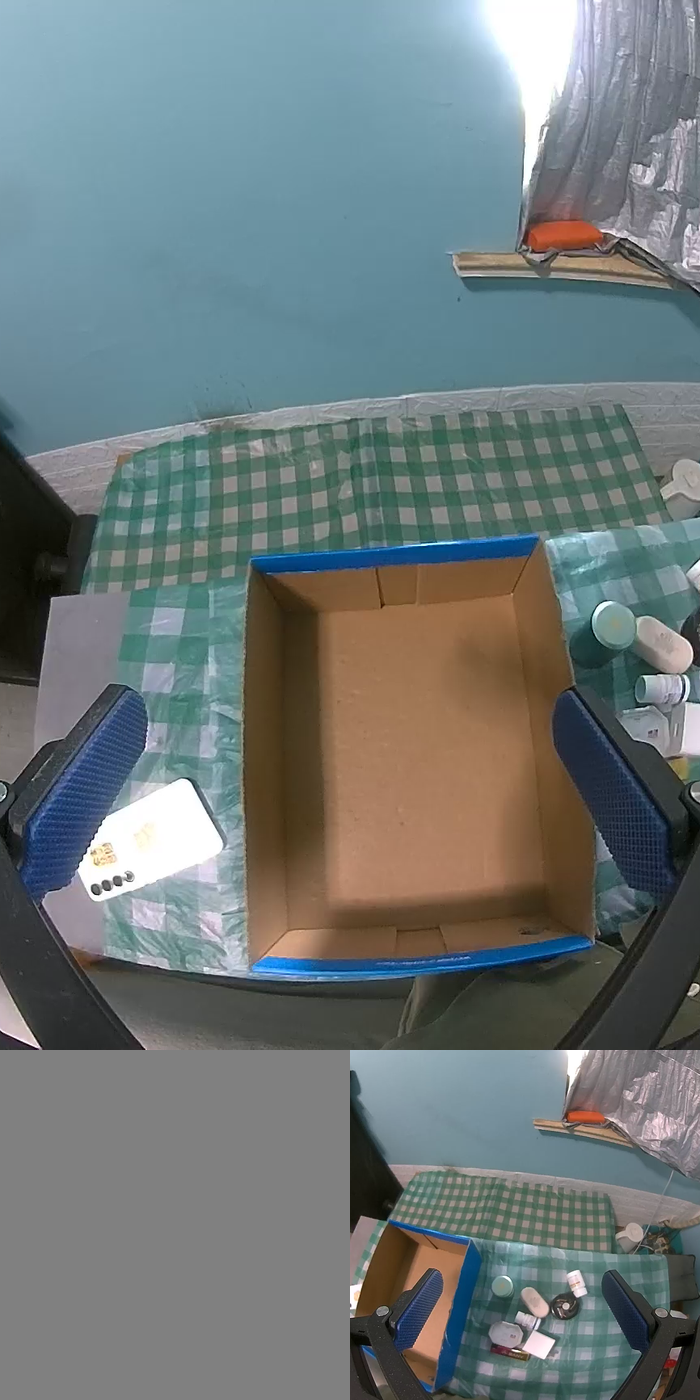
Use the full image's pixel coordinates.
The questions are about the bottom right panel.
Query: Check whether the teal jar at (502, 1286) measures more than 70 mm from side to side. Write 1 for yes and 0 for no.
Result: 0
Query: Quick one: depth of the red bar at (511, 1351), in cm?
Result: Roughly 31.4 cm.
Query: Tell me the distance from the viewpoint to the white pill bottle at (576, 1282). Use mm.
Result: About 373 mm.
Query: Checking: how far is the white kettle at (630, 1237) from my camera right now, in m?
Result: It's about 0.933 m away.
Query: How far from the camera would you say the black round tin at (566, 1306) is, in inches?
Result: About 13.8 in from the camera.
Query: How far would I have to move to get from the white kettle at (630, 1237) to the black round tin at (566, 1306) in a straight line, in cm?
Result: About 78.1 cm, straight-line.
